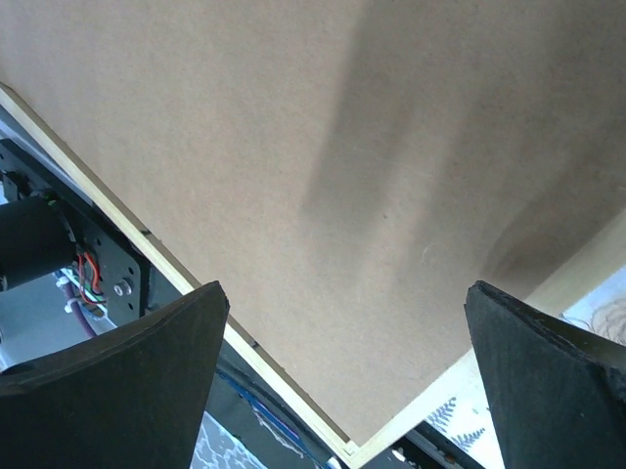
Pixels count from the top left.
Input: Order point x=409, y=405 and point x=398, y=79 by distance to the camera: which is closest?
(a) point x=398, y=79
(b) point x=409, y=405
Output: a
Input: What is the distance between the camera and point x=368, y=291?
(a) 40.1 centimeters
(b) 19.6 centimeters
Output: b
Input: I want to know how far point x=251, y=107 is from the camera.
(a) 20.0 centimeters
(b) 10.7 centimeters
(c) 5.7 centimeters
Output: a
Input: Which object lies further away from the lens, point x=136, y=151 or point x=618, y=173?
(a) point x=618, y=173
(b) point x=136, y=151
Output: b
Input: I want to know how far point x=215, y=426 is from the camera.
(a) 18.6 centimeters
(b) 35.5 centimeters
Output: b
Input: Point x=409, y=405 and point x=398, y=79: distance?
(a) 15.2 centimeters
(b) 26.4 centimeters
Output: a
